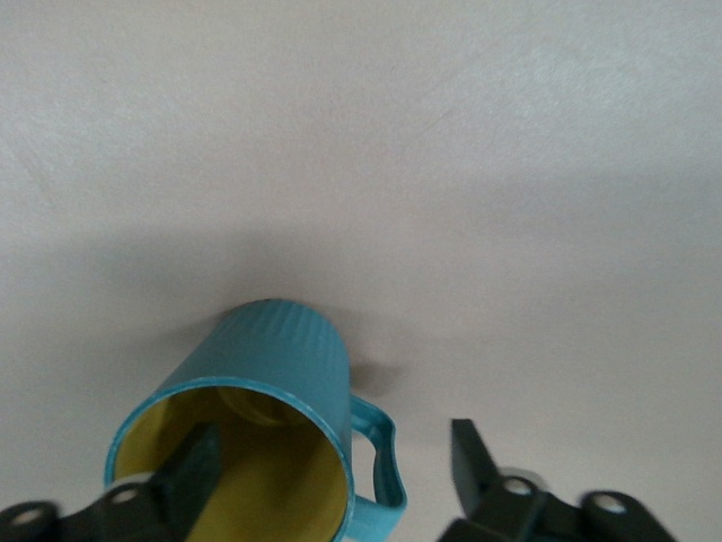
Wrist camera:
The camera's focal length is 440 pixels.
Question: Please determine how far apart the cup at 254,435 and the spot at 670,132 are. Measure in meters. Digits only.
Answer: 0.261

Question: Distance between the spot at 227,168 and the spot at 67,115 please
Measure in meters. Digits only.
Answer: 0.079

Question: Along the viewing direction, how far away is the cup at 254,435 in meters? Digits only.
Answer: 0.225

